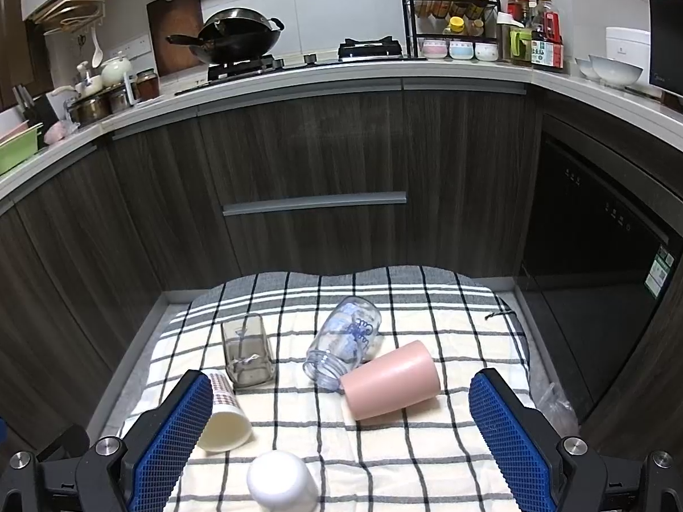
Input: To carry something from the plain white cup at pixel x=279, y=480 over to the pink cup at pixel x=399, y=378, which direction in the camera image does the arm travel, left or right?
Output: right
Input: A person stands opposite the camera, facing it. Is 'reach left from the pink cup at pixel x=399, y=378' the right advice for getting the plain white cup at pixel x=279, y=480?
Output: no
